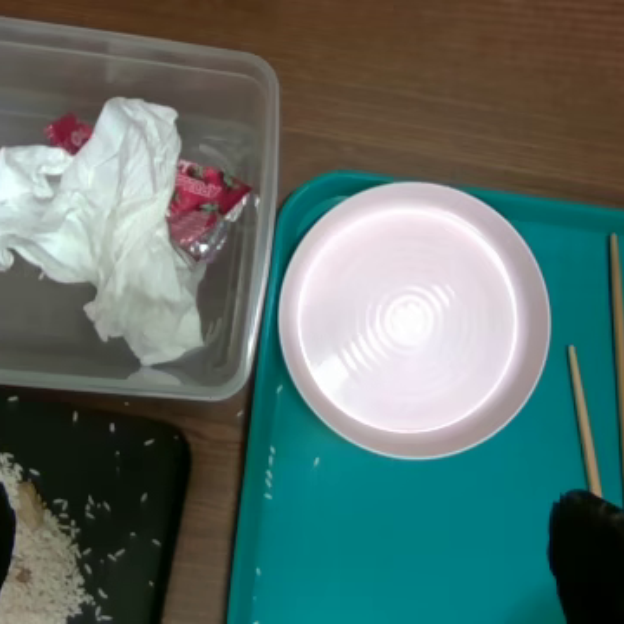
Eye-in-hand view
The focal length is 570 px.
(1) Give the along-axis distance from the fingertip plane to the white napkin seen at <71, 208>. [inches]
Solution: 10.5 in
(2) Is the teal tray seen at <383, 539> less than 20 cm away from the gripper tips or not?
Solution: No
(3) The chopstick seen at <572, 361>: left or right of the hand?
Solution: Right
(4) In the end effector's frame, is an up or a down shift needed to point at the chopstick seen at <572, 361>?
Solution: Down
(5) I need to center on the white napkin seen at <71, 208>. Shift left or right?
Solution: Left
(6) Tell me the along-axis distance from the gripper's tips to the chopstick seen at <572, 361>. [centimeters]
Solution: 27.7 cm
